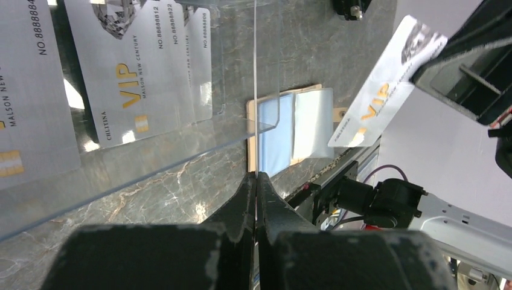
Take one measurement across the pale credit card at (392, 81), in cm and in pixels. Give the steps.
True size ~ 8.4 cm
Endpoints: (354, 146), (427, 26)
Size in pixels = sqrt((427 - 354)**2 + (146 - 26)**2) = 140 px
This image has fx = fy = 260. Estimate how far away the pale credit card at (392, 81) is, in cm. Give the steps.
Depth = focal length * true size / size in pixels = 260 * 8.4 / 140 = 15.6 cm
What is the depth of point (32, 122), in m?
0.136
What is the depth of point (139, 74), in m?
0.166
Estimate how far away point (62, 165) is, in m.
0.153
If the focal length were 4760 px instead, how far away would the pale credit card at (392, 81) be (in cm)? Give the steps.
Depth = focal length * true size / size in pixels = 4760 * 8.4 / 140 = 285.6 cm
